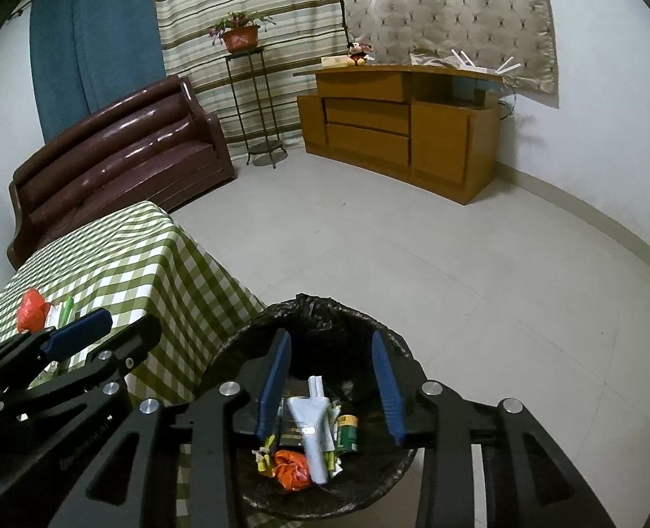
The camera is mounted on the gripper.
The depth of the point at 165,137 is 1721 mm.
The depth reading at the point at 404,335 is 791 mm.
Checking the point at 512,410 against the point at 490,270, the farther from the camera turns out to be the point at 490,270.
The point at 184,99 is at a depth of 1764 mm.
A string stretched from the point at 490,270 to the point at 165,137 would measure 2289 mm.
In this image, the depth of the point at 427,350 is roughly 736 mm.
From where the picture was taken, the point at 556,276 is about 831 mm away.
